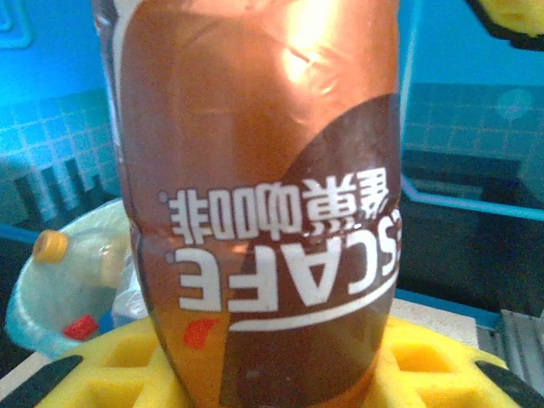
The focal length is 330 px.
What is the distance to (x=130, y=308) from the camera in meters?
0.271

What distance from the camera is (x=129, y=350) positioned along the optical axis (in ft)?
0.226

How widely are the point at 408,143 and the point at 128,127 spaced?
0.582 m

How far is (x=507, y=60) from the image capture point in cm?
46.2

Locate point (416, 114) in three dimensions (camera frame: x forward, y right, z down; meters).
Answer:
(0.541, 0.238, -0.147)

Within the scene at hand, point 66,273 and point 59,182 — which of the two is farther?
point 59,182

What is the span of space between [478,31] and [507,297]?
0.466 m

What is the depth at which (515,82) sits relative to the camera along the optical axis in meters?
0.469

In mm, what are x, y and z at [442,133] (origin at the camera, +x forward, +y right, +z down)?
(538, 279, -114)

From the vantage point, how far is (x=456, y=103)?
510 mm

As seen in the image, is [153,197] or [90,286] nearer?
[153,197]

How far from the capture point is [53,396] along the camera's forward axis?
0.054m

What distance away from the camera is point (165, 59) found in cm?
4.7

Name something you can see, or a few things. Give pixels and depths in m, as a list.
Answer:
- bottle (263, 212): 0.048 m

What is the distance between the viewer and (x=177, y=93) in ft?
0.156

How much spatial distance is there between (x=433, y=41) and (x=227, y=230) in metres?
0.560

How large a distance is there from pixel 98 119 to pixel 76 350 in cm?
64.9

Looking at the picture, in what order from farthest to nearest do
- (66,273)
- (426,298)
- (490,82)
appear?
(426,298) → (490,82) → (66,273)
